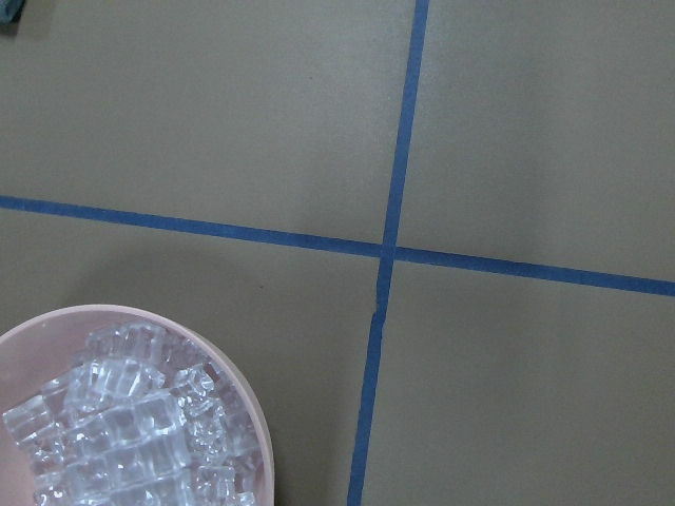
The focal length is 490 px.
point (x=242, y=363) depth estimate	0.36m
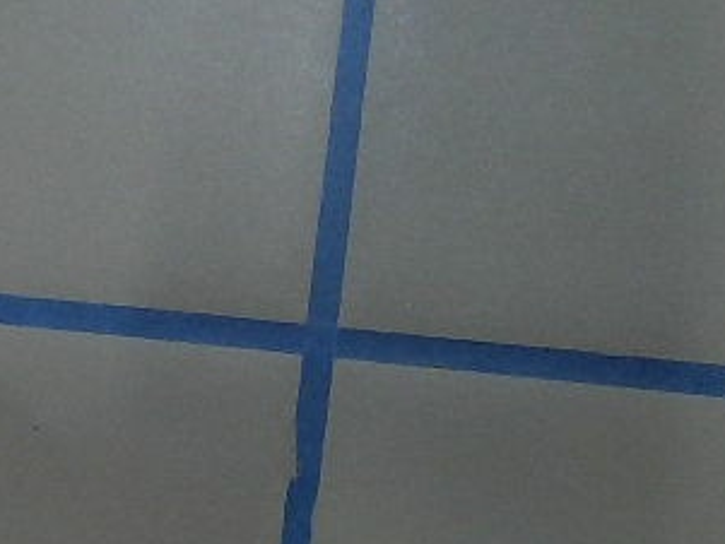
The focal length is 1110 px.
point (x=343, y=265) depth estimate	0.37m
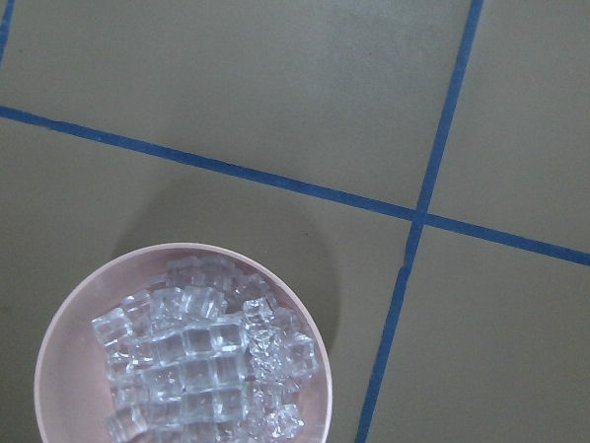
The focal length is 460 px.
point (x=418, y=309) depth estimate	0.39m
